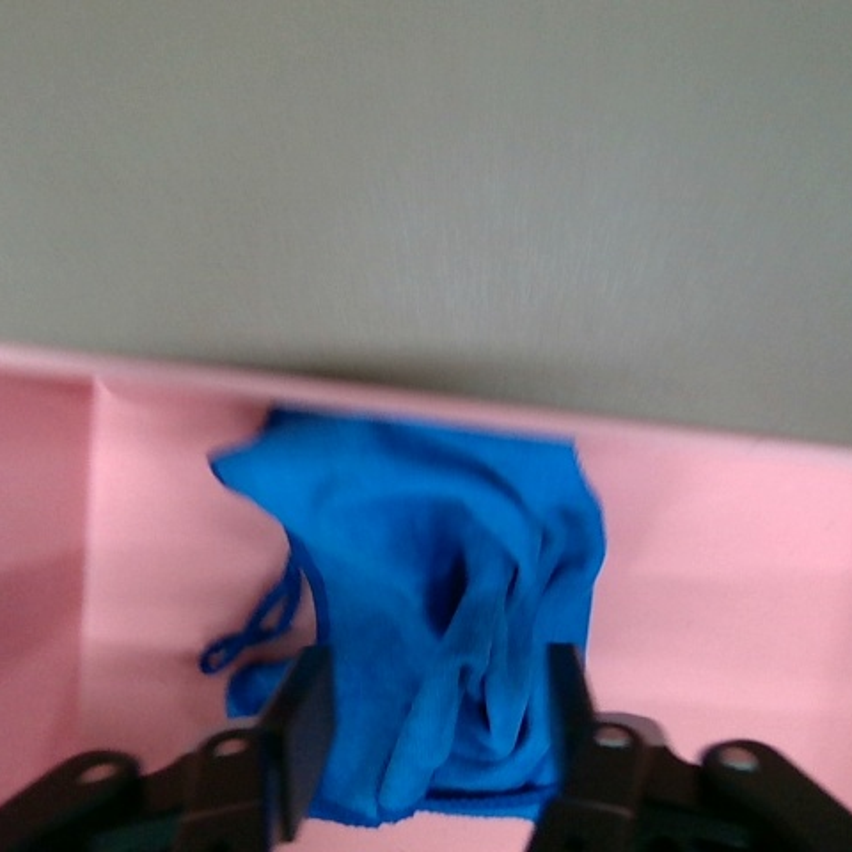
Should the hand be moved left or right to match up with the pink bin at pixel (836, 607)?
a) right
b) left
a) right

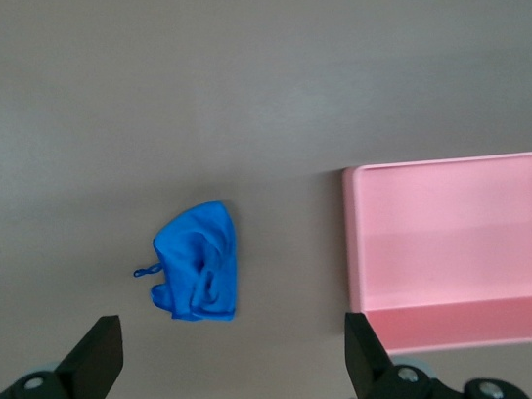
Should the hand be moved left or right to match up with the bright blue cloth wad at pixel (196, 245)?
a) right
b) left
b) left

